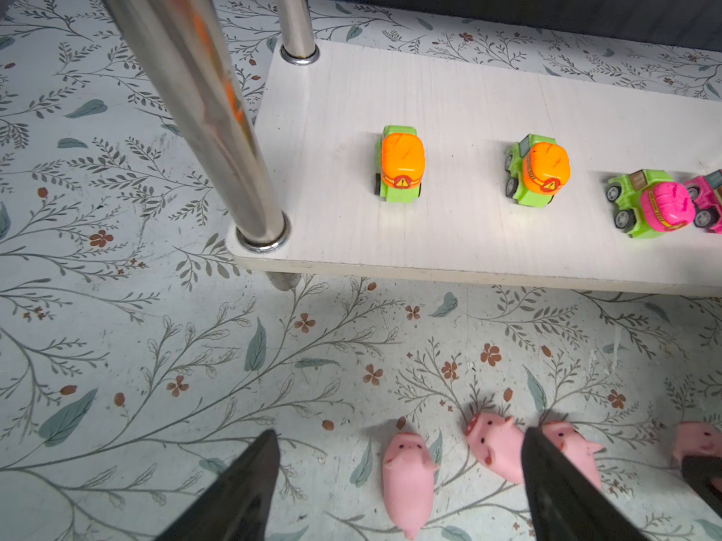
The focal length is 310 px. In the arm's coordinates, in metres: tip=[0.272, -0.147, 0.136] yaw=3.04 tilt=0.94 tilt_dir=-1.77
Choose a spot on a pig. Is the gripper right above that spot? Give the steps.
Pig: pixel (410, 469)
Where the gripper would land: (372, 443)
Gap right in the image ≈ 0.021 m
Gap up in the image ≈ -0.012 m
Image right, in the arm's axes = (cos(yaw), sin(yaw)) = (cos(3.04), sin(3.04)) = (-0.995, 0.101)
Image up, in the arm's axes = (-sin(yaw), cos(yaw)) = (-0.101, -0.995)
Move = gap right × image right + gap up × image up = 0.021 × (-0.995, 0.101) + (-0.012) × (-0.101, -0.995) = (-0.020, 0.014) m
New position = tip + move = (0.272, -0.147) + (-0.020, 0.014) = (0.252, -0.133) m
Length of the move = √((-0.020)² + 0.014²) = 0.024 m
Lined up (within 0.02 m)? 0.024 ≥ 0.02, so no
